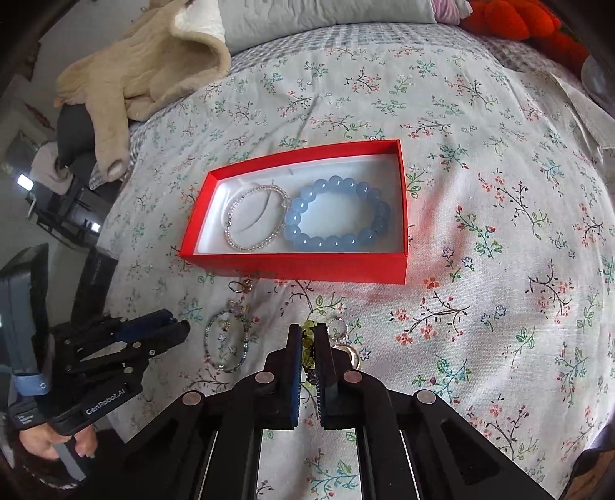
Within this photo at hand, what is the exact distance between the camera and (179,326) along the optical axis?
17.1 cm

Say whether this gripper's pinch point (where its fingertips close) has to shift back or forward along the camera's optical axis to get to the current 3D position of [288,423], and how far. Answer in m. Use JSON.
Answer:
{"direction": "back", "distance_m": 0.064}

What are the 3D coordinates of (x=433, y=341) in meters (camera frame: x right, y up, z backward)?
(0.088, -0.050, -0.147)

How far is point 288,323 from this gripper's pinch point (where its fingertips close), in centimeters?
5.9

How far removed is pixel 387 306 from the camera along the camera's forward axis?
0.163m

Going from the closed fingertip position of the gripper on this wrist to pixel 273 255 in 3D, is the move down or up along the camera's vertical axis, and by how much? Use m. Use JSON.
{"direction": "up", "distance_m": 0.046}

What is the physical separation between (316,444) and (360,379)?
11.2cm

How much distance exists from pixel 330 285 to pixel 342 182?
0.079 m

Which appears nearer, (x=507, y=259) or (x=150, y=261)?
(x=507, y=259)

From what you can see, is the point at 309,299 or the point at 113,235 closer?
the point at 309,299

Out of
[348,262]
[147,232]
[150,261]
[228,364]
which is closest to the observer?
[348,262]

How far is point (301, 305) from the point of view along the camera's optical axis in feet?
0.611

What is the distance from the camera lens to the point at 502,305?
0.438ft

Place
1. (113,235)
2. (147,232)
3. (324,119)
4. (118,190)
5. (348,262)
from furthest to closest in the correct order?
(118,190)
(113,235)
(147,232)
(324,119)
(348,262)

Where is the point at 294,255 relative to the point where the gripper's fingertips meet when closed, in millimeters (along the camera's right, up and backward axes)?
(-10, 46, -12)

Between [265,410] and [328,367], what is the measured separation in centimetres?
3.0

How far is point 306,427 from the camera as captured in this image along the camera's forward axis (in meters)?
0.152

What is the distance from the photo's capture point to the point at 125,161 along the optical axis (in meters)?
0.572

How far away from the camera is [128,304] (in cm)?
27.7

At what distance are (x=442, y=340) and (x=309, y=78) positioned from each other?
0.399 meters

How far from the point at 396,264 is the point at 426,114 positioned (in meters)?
0.232

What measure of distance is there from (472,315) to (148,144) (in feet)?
2.502

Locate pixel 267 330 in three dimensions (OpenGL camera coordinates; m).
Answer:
(-0.034, -0.049, -0.191)

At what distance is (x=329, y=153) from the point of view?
0.552 ft

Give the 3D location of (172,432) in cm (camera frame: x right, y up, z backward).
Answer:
(-4.3, -5.1, -5.3)

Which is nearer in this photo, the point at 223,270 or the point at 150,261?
the point at 223,270

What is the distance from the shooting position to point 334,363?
92 millimetres
